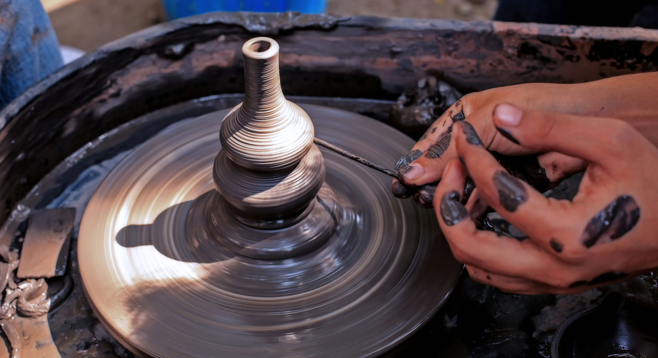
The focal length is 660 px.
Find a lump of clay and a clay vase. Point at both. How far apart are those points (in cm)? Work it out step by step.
Lump of clay: pixel (422, 106), depth ≈ 71.2 cm
Clay vase: pixel (266, 147), depth ≈ 52.5 cm
Offset across the image ≈ 15.9 cm
Depth offset = 71.2 - 52.5 = 18.7 cm
Straight-line distance = sqrt(offset across the image^2 + depth offset^2) = sqrt(15.9^2 + 18.7^2) = 24.5 cm
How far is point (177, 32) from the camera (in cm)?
72.7
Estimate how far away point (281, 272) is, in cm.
56.3
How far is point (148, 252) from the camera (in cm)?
57.2
